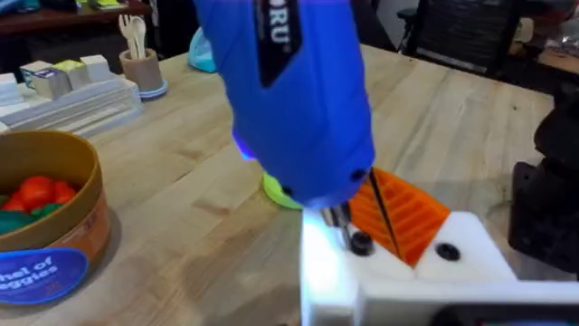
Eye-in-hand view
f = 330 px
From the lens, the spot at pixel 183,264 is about 0.324 m away.
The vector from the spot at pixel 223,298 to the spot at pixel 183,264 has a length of 0.055 m.
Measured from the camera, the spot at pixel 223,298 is 0.300 m away.
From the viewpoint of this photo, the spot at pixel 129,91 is 0.507 m away.
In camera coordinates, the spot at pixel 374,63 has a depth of 0.836 m.
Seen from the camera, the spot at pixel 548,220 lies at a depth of 0.405 m.
